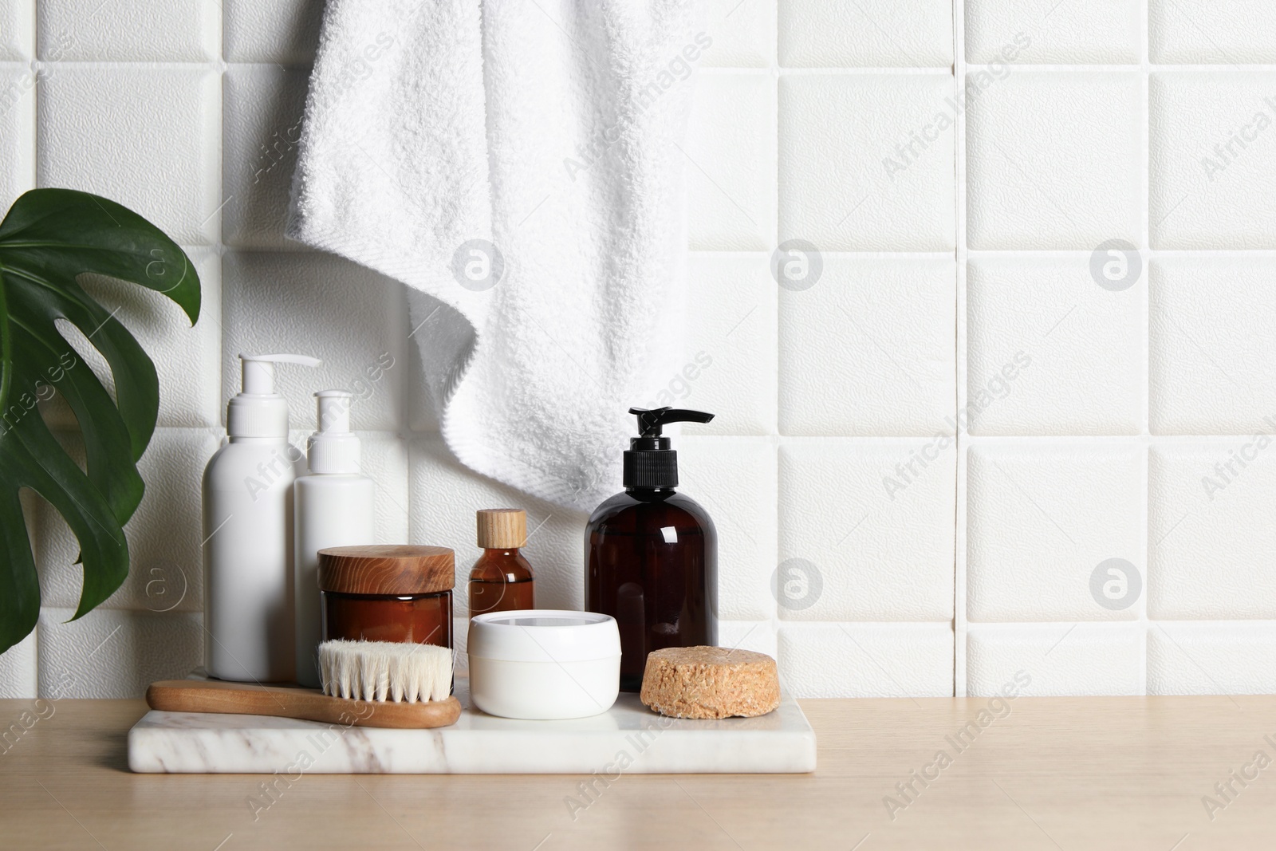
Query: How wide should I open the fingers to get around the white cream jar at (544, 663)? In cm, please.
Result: About 7.7 cm.
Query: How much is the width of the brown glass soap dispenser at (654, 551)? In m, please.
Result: About 0.074 m.
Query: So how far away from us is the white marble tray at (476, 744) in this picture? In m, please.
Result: About 0.680 m.
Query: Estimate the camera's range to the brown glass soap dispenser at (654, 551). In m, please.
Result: About 0.769 m.
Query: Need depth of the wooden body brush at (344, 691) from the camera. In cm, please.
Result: About 69.8 cm.
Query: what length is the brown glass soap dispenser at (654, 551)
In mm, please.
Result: About 159 mm.
